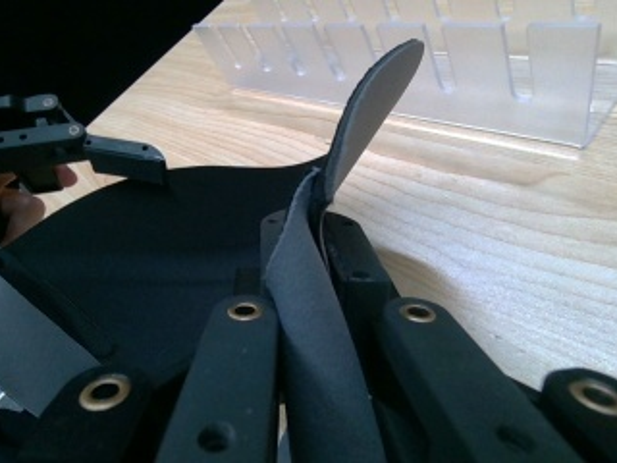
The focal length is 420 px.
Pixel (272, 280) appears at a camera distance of 3.2 inches.
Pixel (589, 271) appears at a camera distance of 7.1 inches.
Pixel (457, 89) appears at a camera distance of 9.1 inches.
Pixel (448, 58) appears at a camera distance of 8.6 inches.
